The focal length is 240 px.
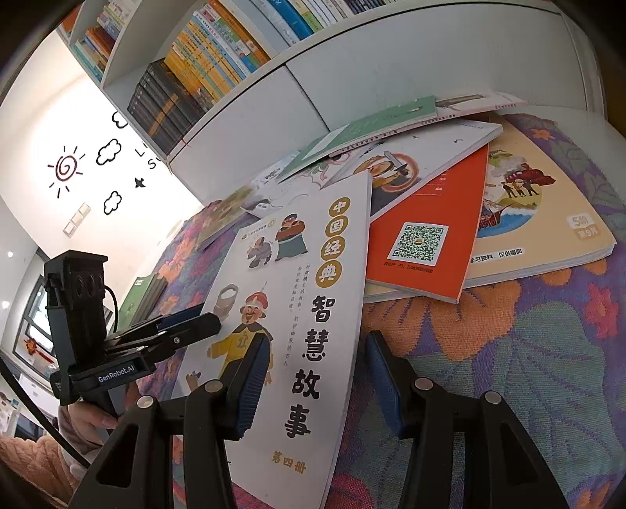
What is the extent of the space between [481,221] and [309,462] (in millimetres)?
157

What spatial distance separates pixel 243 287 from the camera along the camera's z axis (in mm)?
197

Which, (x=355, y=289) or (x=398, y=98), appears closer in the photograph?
(x=355, y=289)

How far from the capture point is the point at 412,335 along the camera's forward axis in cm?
10.8

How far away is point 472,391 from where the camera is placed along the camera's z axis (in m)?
0.08

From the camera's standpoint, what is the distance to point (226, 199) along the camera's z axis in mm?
446

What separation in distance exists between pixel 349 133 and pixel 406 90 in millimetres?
136

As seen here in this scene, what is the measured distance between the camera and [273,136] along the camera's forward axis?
0.42m

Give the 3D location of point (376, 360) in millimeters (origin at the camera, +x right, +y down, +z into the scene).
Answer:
(26, 36, 97)

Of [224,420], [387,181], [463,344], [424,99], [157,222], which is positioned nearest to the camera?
[224,420]

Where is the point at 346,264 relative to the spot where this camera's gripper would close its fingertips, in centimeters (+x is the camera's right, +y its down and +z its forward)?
(1.7, -4.4, 1.1)

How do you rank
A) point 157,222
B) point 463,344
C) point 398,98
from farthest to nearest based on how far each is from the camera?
1. point 157,222
2. point 398,98
3. point 463,344

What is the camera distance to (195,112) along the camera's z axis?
42.9 centimetres

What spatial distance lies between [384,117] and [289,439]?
12.98 inches

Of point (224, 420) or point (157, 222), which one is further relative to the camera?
point (157, 222)

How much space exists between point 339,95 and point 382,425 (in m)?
0.42

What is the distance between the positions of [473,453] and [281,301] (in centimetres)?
13.8

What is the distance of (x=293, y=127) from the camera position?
39.0cm

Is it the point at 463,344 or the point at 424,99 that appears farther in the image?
the point at 424,99

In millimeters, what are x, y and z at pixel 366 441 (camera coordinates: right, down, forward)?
(23, 74, 88)

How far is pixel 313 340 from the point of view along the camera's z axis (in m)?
0.13

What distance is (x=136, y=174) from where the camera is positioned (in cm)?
130.0

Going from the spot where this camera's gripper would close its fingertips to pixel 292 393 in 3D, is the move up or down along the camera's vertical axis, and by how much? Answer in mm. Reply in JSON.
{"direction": "down", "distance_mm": 25}

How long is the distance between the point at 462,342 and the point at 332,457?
0.08 meters

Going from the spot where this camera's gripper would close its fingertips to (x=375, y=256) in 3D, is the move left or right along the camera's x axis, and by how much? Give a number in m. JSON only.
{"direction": "right", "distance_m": 0.034}

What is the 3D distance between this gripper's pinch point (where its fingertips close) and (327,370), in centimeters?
1.9

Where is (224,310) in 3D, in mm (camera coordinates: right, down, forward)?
(-78, 29, 196)
